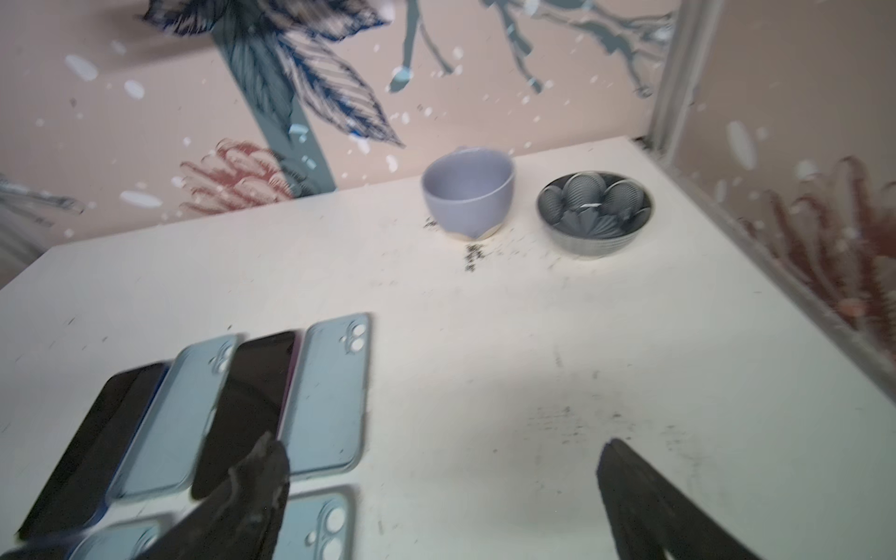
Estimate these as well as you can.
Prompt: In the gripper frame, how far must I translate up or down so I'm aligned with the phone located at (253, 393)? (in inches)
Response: down 6

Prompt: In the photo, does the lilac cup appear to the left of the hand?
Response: no

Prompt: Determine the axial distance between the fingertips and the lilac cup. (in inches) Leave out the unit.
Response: 15

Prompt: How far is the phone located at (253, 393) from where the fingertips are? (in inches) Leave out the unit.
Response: 12

